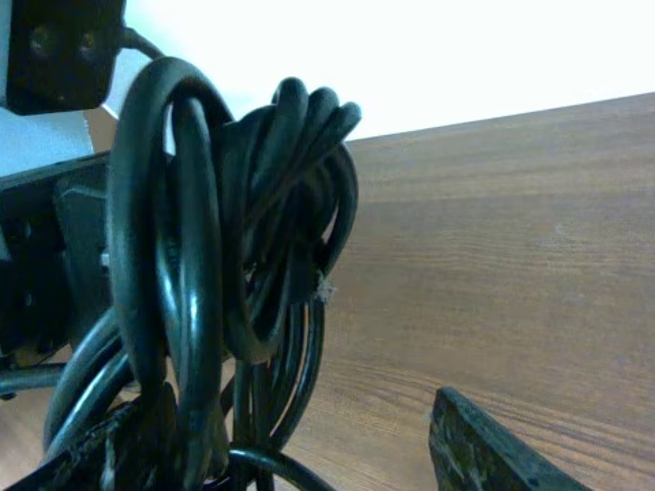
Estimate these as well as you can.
Operator: depth check: the point at (347,461) beyond the point at (41,311)?
Robot: yep
Operator: Quick one: depth of the point at (435,336)?
Robot: 18.4 inches
Operator: Hey, which is nearer the camera, the point at (590,277) or the point at (549,213)?
Robot: the point at (590,277)
Operator: Quick one: depth of the point at (606,66)?
Robot: 20.3 inches
Operator: What depth would a depth sensor at the camera report for the point at (598,216)?
Robot: 18.1 inches
